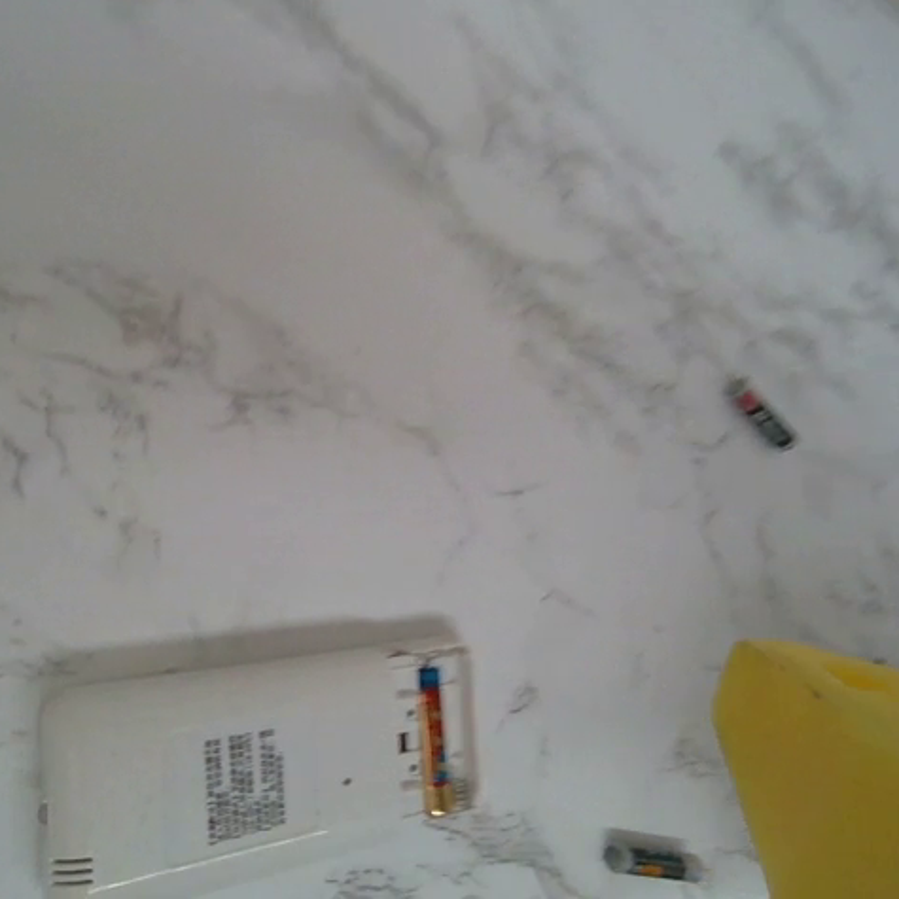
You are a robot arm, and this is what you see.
Q: Hand placement for shoving the loose battery near [650, 860] toward the gripper: right or left side of it, from the camera's view?
A: right
Q: If the camera image were flipped horizontally, on which side of the loose battery near [650, 860] would the remote control near [248, 757] appear, left or right?
A: right
